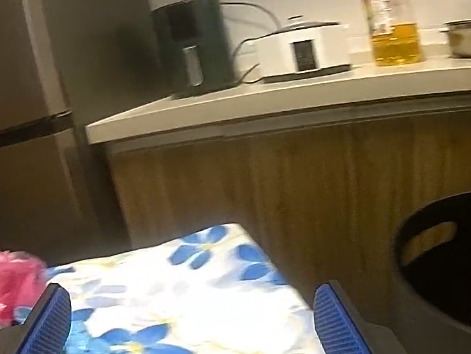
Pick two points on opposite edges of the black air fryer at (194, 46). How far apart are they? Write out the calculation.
Actual size ≈ 21.5 cm
Opposite edges: (161, 54), (228, 39)
Apparent size = √((228 − 161)² + (54 − 39)²) = 69 px
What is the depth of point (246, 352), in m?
0.312
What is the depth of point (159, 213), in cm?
102.1
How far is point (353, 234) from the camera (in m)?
0.859
